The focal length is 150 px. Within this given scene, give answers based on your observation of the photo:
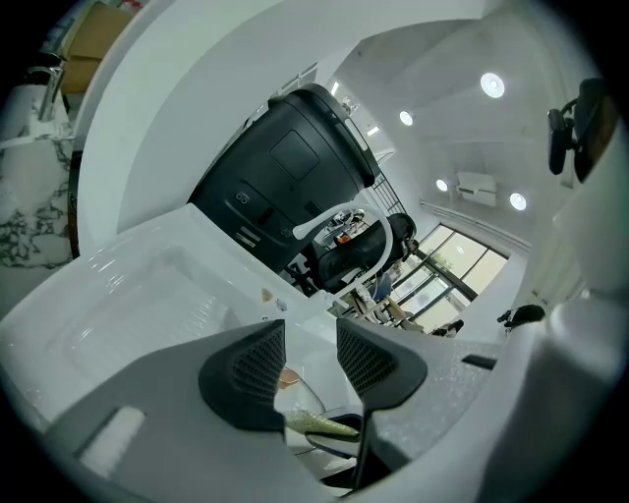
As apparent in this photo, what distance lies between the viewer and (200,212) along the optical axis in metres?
0.344

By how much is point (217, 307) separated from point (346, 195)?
64.3 centimetres

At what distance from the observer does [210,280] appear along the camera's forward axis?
0.306 metres

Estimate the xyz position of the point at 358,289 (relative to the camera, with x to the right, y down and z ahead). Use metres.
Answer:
(0.468, 0.433, 1.480)

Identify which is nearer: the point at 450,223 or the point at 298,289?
the point at 298,289

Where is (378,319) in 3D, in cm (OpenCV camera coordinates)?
(79.1, 86.9, 160.1)

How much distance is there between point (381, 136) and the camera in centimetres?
461.4

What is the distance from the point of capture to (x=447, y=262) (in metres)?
4.565

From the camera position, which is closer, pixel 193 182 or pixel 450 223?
pixel 193 182

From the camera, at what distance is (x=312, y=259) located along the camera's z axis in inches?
44.13

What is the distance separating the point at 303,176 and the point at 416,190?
23.785ft

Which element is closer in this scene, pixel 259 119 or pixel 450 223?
pixel 259 119

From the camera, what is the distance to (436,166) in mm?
4108

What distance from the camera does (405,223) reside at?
92.4 cm

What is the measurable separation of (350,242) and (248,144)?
0.813m

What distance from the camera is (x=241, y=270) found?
37.2 cm

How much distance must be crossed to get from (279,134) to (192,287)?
21.59 inches
